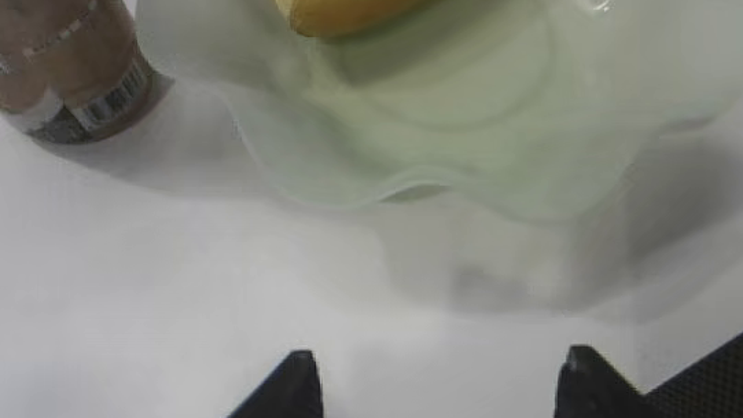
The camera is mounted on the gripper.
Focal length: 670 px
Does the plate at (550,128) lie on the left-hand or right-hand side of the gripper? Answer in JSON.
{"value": "right"}
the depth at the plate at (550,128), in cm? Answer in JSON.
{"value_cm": 26.4}
